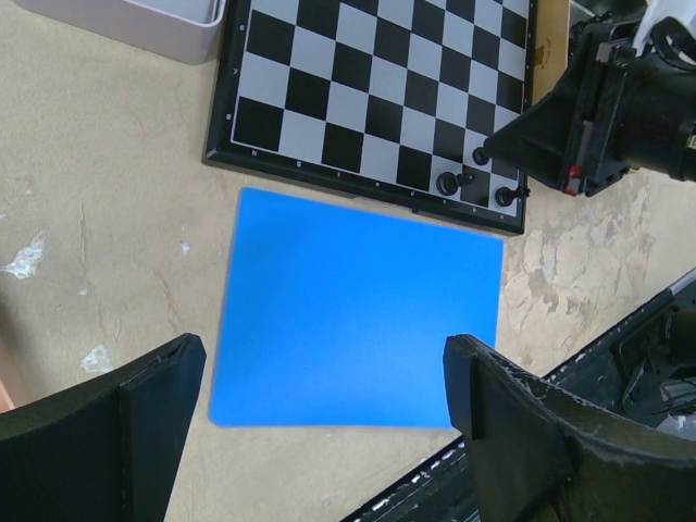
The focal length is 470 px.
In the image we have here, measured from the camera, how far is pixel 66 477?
76 millimetres

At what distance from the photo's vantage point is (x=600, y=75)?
265 millimetres

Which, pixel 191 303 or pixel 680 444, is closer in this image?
pixel 680 444

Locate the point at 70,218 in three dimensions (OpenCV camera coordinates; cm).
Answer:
(-16.4, -2.5, 27.6)

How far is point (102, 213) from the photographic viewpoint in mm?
284

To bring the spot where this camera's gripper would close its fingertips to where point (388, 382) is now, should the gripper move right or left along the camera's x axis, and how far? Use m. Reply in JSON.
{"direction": "right", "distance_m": 0.037}

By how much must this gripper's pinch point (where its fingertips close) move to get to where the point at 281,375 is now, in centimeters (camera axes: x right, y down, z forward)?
(-4.0, 5.3, 17.5)

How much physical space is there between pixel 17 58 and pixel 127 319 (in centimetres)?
16.3

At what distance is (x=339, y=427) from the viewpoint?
1.128 feet

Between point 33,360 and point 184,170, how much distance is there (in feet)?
0.467

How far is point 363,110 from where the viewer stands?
350mm

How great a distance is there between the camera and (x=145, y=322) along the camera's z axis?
29.0cm

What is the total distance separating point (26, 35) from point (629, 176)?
0.561m

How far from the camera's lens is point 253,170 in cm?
31.5

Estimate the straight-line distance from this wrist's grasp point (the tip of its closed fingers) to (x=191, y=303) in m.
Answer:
0.182

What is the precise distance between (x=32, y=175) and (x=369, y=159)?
21.5 cm

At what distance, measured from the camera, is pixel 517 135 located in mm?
332

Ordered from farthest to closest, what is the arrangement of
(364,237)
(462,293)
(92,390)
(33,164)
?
1. (462,293)
2. (364,237)
3. (33,164)
4. (92,390)

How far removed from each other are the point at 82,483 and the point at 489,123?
0.401 meters

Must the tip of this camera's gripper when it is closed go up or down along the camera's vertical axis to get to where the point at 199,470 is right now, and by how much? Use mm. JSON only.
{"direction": "down", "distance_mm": 108}

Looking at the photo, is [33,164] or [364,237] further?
[364,237]

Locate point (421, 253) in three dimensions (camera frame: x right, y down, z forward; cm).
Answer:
(5.9, -0.6, 37.4)

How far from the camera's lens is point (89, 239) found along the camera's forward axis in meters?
0.280

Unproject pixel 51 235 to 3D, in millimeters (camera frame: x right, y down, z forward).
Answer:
(-172, -15, 271)

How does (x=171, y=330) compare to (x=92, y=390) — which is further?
(x=171, y=330)

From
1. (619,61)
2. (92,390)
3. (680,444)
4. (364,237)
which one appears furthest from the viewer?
(364,237)

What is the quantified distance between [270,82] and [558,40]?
0.898ft
